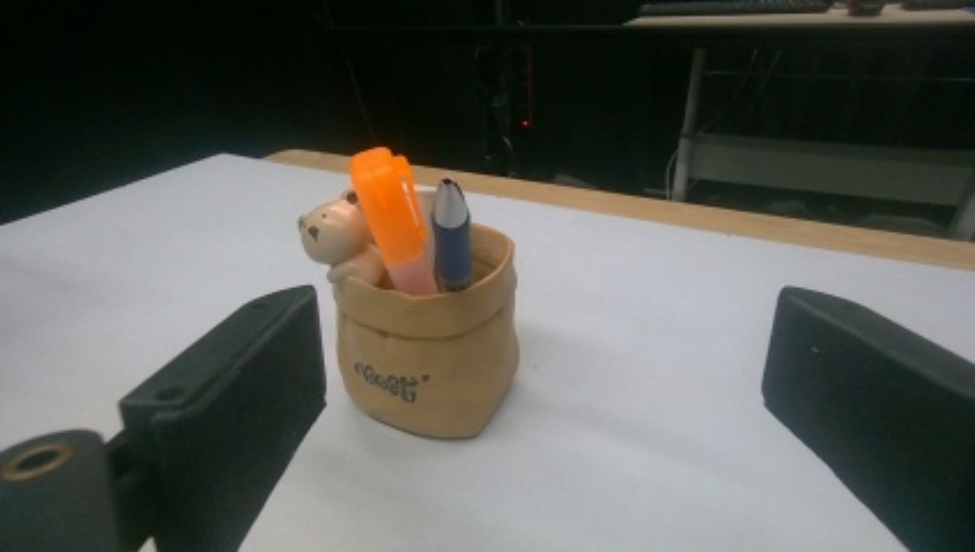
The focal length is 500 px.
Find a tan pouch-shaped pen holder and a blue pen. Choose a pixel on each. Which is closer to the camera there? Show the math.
Tan pouch-shaped pen holder: pixel (428, 348), depth: about 19.4 cm
Blue pen: pixel (451, 215), depth: about 13.9 cm
Comparison: 13.9 < 19.4
Answer: blue pen
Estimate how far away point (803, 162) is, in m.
1.52
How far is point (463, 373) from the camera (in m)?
0.20
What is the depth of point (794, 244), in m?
0.36
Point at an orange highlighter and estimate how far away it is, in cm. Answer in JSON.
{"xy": [380, 171], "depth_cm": 17.2}
